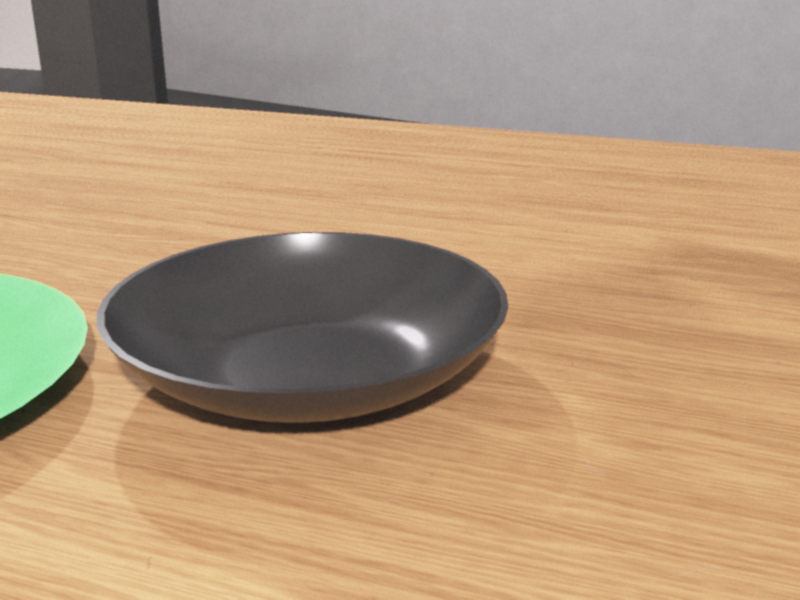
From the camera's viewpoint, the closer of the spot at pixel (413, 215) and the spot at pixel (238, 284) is the spot at pixel (238, 284).
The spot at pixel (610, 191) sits 26.0 inches from the camera.
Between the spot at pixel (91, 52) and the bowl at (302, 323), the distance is 54.4 inches.
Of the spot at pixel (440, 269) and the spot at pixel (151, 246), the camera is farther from the spot at pixel (151, 246).
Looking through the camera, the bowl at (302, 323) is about 17.3 inches away.
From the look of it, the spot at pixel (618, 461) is 13.3 inches from the camera.
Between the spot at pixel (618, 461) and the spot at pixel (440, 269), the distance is 5.5 inches.
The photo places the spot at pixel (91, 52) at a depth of 64.8 inches.
